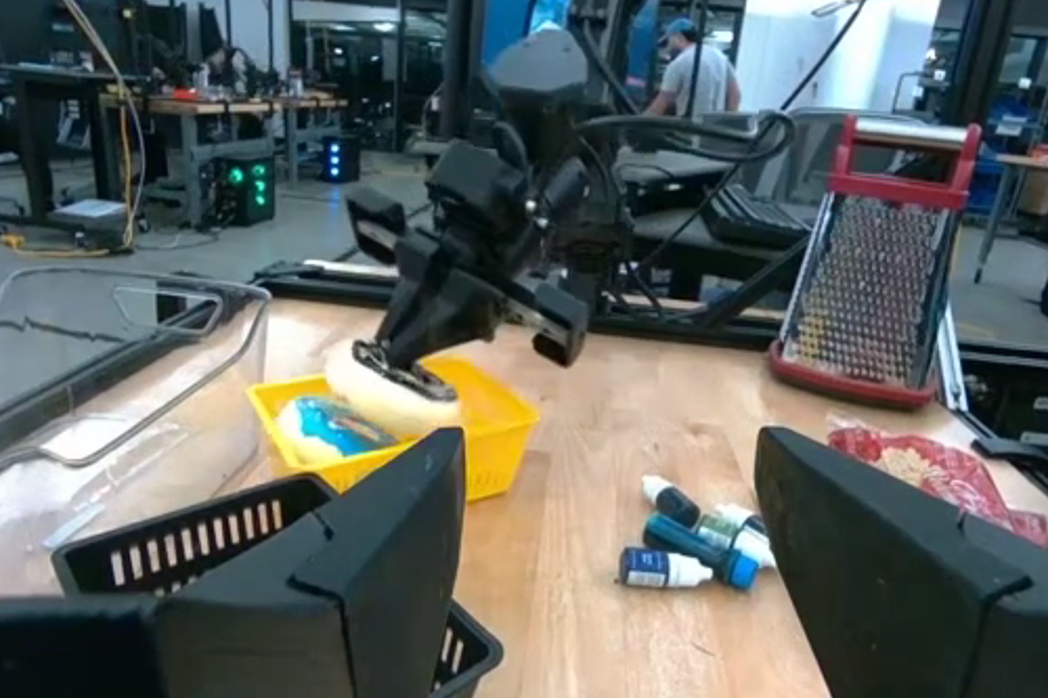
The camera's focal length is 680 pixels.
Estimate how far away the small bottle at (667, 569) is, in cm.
37.0
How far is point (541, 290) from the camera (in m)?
0.407
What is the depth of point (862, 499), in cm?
7.8
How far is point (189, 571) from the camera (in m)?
0.303
